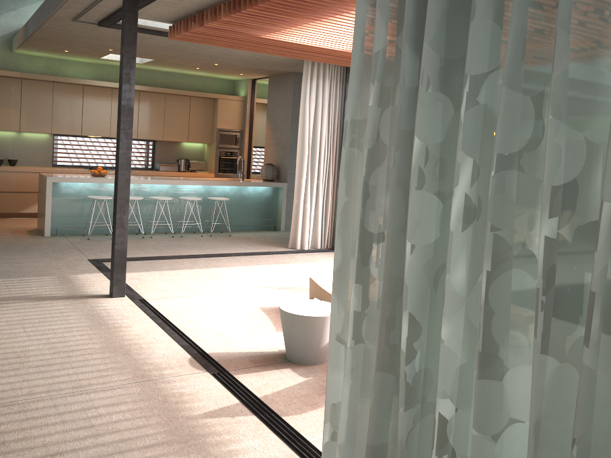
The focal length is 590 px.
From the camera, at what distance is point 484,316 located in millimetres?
1639

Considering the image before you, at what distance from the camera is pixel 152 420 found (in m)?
3.45

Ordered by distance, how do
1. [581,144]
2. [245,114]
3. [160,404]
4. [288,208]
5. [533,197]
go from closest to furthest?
[581,144]
[533,197]
[160,404]
[288,208]
[245,114]

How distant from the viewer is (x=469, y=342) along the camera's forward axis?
177 cm

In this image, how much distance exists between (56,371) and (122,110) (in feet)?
8.59

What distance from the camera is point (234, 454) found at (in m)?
3.14

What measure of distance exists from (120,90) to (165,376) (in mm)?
2914

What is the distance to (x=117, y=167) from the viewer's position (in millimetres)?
5740

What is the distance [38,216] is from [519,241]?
9267 millimetres

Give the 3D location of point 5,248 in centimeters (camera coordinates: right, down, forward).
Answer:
(-396, 25, 793)

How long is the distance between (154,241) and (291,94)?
3.77m

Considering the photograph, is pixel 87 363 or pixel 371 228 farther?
pixel 87 363

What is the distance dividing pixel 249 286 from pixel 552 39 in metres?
5.50

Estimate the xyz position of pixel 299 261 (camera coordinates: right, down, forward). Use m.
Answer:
(-0.08, 0.46, 8.39)

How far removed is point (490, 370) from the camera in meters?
1.66

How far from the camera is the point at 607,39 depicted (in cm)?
140

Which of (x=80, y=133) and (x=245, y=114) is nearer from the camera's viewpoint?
(x=80, y=133)

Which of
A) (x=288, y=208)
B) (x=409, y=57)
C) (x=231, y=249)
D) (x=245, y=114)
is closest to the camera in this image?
(x=409, y=57)

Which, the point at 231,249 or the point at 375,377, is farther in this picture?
the point at 231,249

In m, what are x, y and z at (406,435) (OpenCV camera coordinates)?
(0.31, 0.64, 1.91)

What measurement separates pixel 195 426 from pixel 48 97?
29.9 ft

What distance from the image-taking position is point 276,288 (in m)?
6.79

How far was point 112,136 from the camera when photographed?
451 inches
